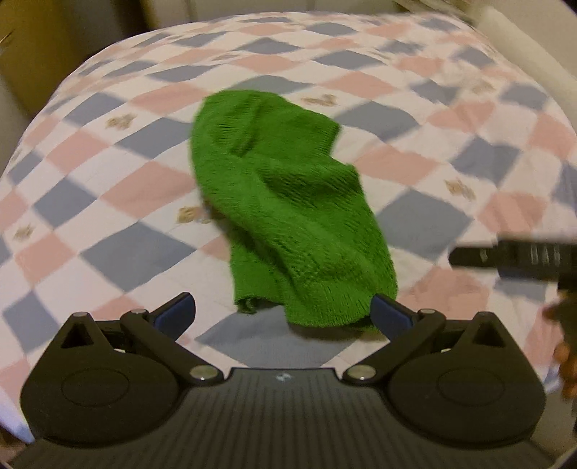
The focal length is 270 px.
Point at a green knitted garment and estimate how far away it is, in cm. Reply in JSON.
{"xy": [309, 249], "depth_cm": 30.1}
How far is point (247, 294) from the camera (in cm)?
31.8
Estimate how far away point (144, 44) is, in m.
0.771
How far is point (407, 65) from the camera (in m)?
0.622
